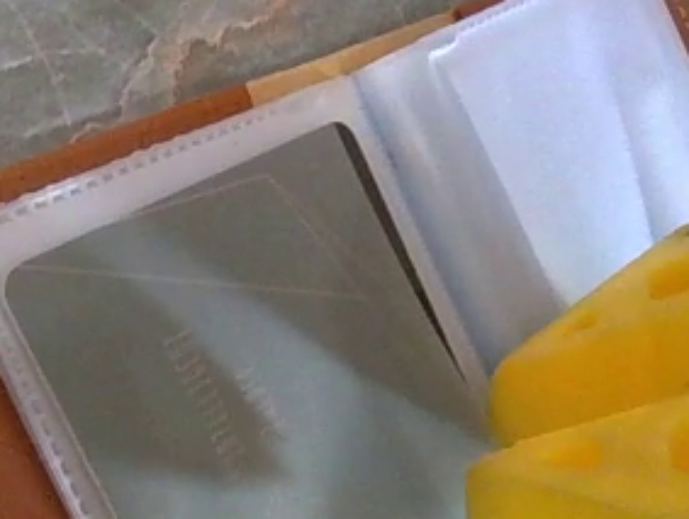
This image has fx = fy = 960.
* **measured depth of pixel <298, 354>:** 112 millimeters
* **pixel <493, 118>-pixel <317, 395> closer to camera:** pixel <317, 395>
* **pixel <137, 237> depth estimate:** 103 millimeters
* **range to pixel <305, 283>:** 115 millimeters
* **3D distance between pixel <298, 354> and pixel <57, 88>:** 41 millimeters
